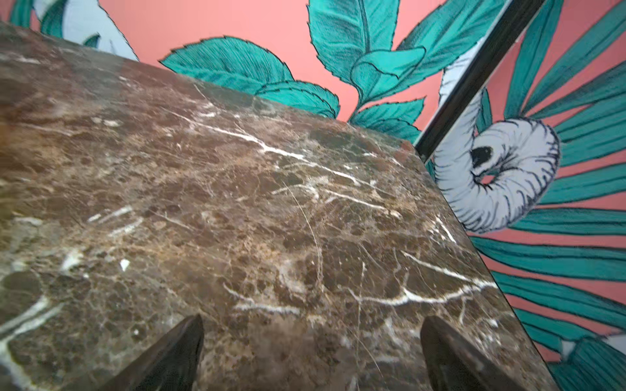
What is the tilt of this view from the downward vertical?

49°

